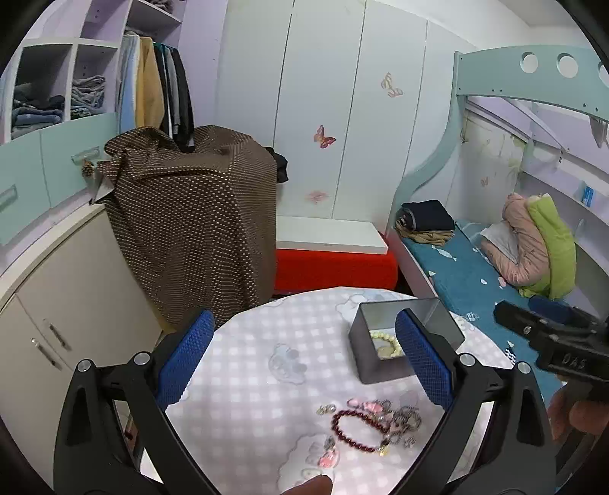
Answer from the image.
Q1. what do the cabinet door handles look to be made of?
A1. Metal

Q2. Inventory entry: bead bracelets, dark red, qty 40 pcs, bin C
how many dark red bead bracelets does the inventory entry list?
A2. The entry lists 40 pcs of dark red bead bracelets.

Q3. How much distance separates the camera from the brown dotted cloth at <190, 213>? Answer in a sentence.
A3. The camera is separated from the brown dotted cloth at <190, 213> by 23.0 inches.

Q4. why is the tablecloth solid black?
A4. It isn't black, it's a light checked cloth with pale printed motifs.

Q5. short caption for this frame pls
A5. Gripper over jewelry on a bedroom table

